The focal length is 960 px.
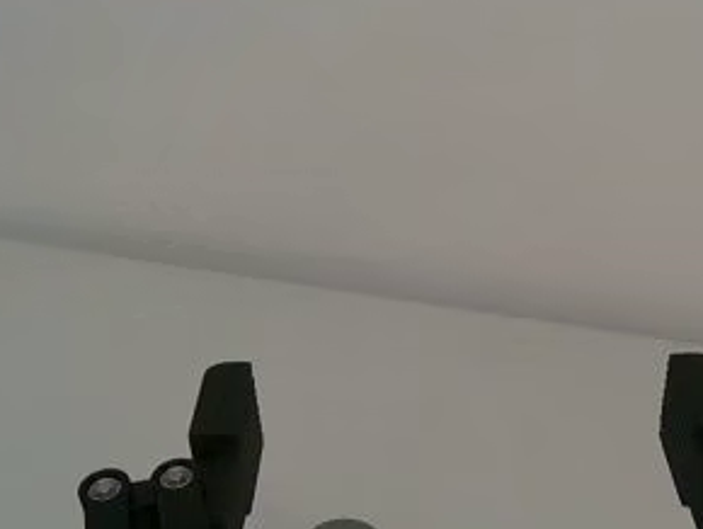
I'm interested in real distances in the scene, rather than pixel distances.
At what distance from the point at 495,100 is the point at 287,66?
0.298ft

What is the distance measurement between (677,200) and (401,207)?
4.68 inches

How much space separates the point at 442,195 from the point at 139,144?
0.149 m

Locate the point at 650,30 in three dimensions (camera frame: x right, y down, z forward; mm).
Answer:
(111, -86, 345)

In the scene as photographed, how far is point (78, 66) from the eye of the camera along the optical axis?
44.9 centimetres

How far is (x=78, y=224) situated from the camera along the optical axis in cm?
49.5

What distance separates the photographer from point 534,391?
0.365m

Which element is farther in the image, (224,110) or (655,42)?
(224,110)

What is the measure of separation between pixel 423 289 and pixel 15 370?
177 millimetres

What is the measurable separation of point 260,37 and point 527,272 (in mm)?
152

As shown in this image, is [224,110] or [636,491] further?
[224,110]

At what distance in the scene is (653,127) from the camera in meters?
0.363

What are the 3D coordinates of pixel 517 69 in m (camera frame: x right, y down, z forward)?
(0.065, -0.077, 0.371)

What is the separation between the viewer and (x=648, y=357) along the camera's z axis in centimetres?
38.3

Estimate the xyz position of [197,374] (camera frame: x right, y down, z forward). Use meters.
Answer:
(-0.060, 0.044, 0.383)

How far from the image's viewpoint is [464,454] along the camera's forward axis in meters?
0.334

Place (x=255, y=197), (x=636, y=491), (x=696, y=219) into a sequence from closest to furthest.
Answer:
(x=636, y=491) → (x=696, y=219) → (x=255, y=197)

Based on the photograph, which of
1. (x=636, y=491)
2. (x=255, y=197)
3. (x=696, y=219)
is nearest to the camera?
(x=636, y=491)

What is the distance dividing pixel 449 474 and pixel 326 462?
4.3 centimetres

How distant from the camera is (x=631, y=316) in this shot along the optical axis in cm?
40.8

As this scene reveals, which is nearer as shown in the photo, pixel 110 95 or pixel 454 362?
pixel 454 362

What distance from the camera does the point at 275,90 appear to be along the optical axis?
1.366 feet

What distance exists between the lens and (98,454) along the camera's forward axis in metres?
0.341
